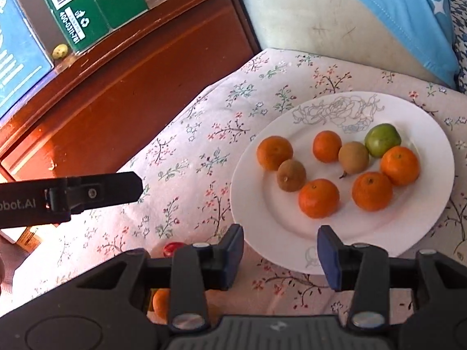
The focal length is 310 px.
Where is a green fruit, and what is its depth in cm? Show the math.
Pixel: (383, 139)
Opposite edges: (367, 149), (396, 129)
Size in pixels = sqrt((396 - 367)^2 + (149 - 129)^2) = 35 px
Actual size ≈ 3.0 cm
Distance from the camera = focal length * actual size / size in pixels = 310 * 3.0 / 35 = 26.6 cm
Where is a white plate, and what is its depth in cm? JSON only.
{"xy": [425, 212], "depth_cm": 20.6}
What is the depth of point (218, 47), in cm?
46.0
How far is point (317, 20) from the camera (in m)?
0.378
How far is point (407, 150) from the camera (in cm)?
22.9
